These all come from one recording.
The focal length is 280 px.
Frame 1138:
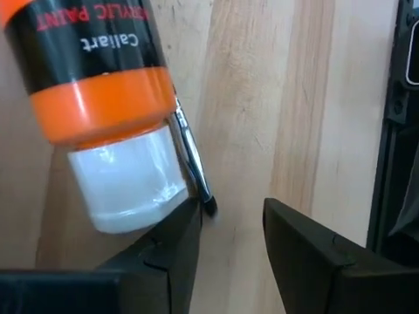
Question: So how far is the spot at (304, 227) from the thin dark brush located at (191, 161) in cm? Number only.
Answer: 3.8

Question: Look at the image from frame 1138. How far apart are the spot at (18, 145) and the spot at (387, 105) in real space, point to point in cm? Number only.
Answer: 16.7

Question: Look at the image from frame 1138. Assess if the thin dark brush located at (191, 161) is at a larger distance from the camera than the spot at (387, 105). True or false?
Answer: false

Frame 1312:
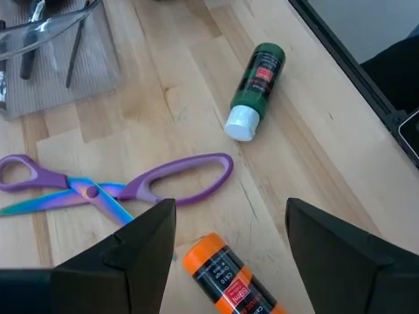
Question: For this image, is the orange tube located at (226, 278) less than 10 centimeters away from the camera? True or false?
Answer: false

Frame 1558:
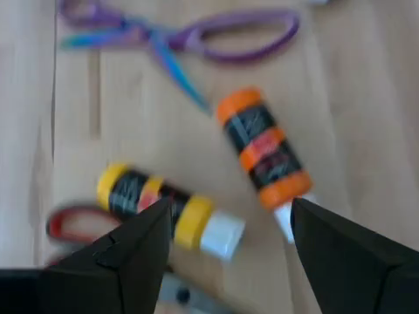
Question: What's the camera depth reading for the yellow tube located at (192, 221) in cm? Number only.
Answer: 17.2

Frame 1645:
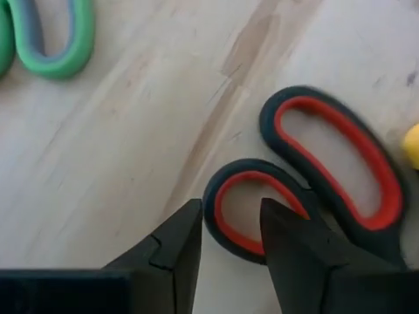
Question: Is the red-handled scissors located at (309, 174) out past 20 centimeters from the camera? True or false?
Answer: false

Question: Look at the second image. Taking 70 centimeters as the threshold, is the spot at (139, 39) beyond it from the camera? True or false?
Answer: false

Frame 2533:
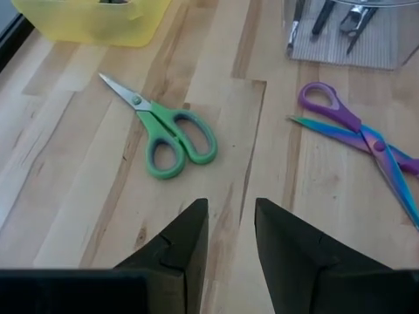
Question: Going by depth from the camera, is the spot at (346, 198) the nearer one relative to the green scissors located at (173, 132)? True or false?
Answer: true

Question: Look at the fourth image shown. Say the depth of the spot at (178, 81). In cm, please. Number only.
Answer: 11.9

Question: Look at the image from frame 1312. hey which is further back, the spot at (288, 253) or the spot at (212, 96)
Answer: spot at (212, 96)

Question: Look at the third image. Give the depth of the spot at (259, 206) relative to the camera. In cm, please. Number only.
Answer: 19.7

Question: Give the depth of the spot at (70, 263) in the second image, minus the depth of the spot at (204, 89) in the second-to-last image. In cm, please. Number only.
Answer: -5.9

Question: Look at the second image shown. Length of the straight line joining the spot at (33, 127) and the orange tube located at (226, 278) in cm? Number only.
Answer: 23.2

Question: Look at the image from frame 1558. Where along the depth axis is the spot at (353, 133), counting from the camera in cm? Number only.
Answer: 19.6

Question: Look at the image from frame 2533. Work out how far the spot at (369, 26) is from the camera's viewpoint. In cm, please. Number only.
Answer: 34.6

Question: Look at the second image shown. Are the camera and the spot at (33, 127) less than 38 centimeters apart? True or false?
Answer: true

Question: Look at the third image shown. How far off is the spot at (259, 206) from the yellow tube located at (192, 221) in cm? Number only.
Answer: 5.2

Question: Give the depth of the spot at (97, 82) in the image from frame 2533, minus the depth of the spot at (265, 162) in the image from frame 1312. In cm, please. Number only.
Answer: 9.9

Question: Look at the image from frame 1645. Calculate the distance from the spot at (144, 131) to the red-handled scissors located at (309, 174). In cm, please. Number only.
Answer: 6.9

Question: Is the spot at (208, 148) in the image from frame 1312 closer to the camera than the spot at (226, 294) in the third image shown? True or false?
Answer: false

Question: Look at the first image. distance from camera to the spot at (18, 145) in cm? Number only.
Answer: 6.3

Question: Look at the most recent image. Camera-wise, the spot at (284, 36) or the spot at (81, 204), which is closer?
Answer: spot at (81, 204)

